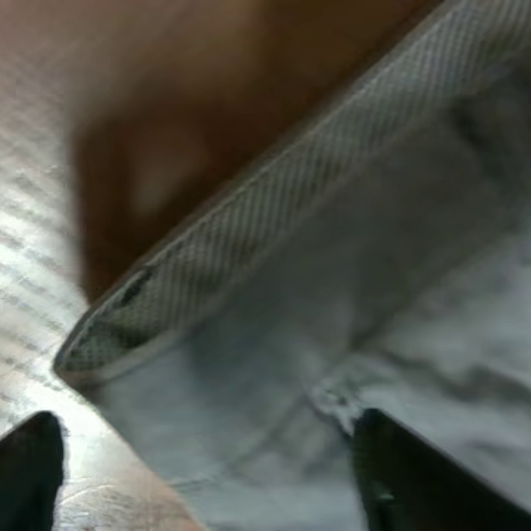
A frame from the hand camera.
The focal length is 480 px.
If I'm the end effector, what's the offset to the grey cloth at column 468, row 282 from my fingertips?
1: right: 6.4cm, up: 1.8cm, forward: 3.2cm 2: left: 6.4cm, up: 1.8cm, forward: 3.2cm
=> 1: right: 6.4cm, up: 1.8cm, forward: 3.2cm
